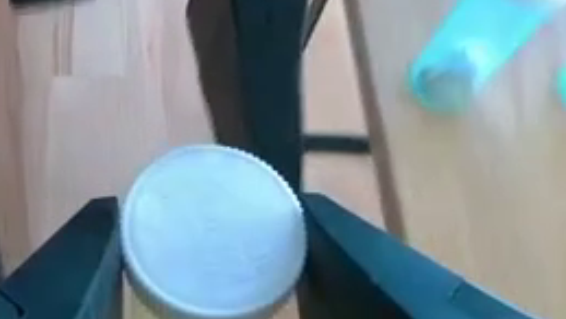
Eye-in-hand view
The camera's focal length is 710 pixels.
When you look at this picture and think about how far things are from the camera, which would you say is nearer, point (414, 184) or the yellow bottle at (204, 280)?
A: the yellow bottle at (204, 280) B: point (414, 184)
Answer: A
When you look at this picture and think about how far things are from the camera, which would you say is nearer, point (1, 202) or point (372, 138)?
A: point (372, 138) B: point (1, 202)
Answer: A
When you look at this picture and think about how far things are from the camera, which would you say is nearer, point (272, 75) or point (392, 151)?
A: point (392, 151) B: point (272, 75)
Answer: B
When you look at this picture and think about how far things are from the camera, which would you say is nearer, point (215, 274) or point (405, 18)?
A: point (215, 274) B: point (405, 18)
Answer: A
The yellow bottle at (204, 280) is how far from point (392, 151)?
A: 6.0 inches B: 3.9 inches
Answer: A
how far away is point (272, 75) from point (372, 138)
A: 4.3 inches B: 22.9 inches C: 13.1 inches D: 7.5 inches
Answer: A
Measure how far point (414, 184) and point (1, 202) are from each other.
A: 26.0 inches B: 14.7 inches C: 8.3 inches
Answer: C
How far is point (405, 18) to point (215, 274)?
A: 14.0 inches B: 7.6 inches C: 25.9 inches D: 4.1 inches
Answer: B
